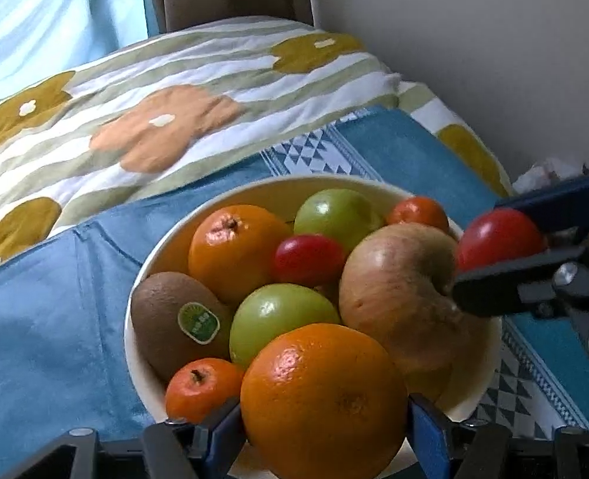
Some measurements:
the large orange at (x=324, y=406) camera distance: 11.5cm.
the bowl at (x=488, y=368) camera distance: 18.5cm.
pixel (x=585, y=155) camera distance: 67.4cm.
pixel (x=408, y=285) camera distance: 17.9cm.
